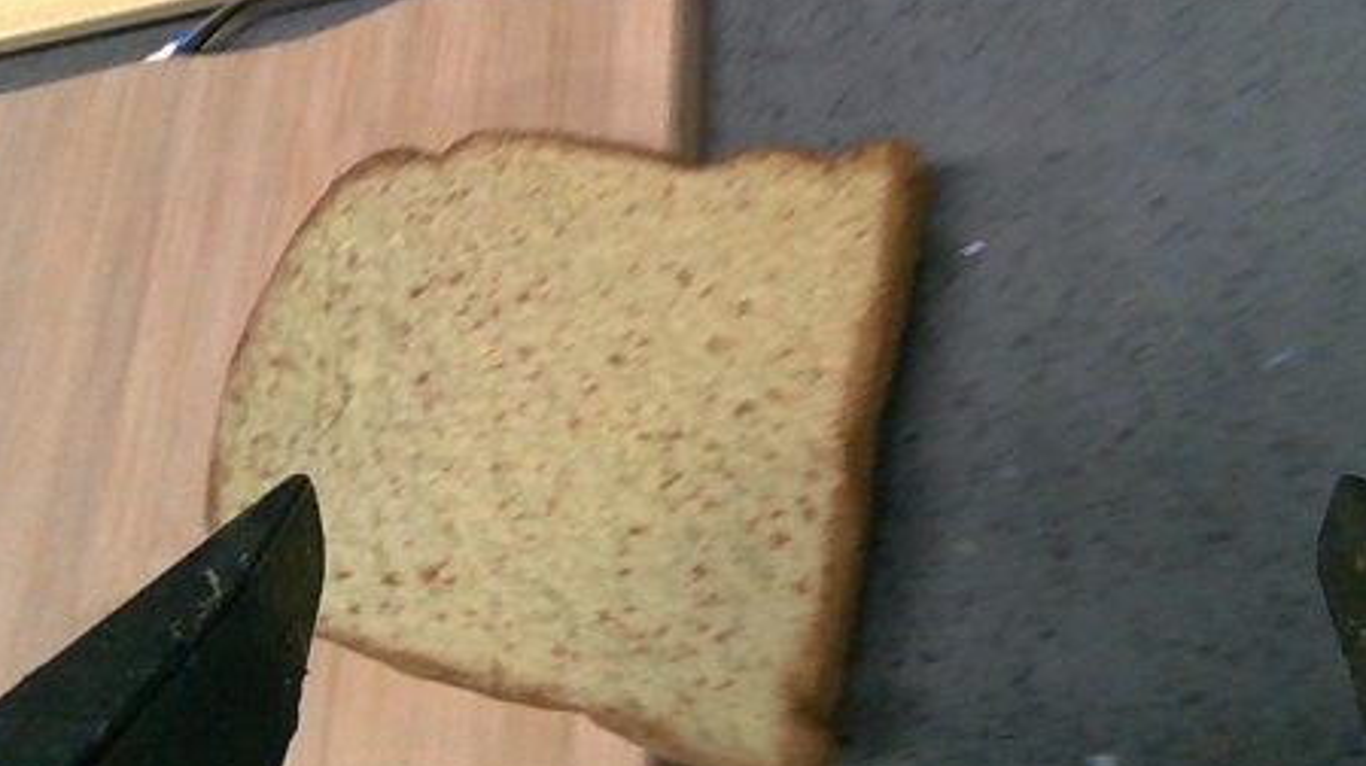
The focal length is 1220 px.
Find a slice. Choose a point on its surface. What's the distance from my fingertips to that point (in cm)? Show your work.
Where the fingertips would meet: at (793, 510), depth ≈ 10.0 cm
Slice: at (570, 378), depth ≈ 23.2 cm
Forward = object depth - fingertip depth = 23.2 - 10.0 = 13.2 cm
Right of the fingertips ≈ -3.2 cm
Down from the fingertips ≈ 0.4 cm
Straight-line distance = √(forward² + right² + down²) = √(13.2² + (-3.2)² + 0.4²) = 13.6 cm
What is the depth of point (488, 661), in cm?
21.6
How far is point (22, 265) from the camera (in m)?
0.33
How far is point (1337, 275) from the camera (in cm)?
21.8
